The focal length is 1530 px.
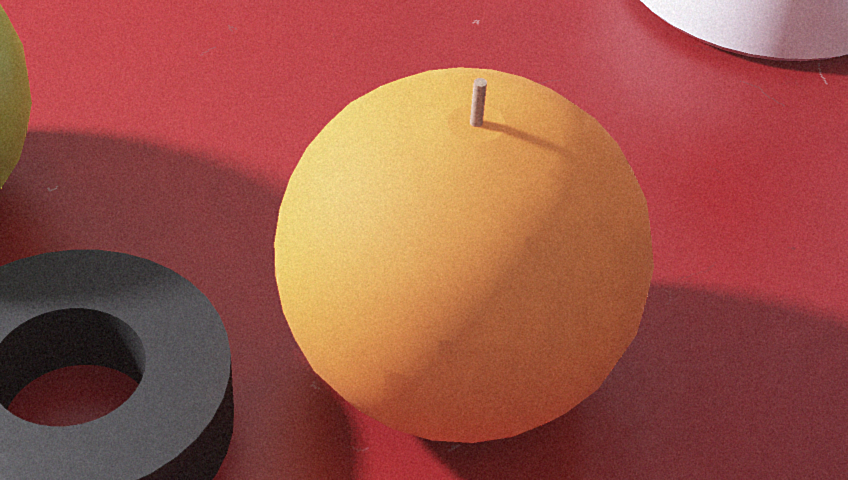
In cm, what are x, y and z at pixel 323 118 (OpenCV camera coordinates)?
(-2.7, -3.2, 40.6)

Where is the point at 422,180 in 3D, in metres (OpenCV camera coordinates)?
(0.000, -0.011, 0.288)

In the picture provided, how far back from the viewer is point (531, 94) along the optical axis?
12.09 inches

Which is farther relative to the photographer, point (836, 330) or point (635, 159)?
point (635, 159)

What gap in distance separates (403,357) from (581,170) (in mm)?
50

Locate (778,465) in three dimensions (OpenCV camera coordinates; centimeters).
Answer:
(7.7, 4.9, 33.3)

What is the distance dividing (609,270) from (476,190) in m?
0.03

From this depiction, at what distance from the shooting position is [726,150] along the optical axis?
15.95 inches

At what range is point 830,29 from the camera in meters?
0.42

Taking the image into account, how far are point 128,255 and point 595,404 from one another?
10.9 centimetres

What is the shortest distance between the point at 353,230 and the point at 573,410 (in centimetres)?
7.9

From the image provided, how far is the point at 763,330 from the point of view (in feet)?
1.18

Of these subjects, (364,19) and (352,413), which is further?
(364,19)

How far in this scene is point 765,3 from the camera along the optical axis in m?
0.42

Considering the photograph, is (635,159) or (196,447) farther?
(635,159)

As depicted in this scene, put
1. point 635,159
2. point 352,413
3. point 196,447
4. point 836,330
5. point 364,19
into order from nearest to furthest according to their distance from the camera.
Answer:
point 196,447 < point 352,413 < point 836,330 < point 635,159 < point 364,19

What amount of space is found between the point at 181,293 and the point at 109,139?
7.8 centimetres

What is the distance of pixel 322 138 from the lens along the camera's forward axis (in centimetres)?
31.0

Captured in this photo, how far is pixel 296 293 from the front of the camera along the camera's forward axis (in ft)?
1.00

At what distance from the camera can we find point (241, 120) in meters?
0.40

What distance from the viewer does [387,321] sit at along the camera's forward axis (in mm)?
288

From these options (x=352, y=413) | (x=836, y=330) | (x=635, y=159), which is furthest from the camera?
(x=635, y=159)

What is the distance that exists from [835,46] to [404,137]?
18.0 centimetres
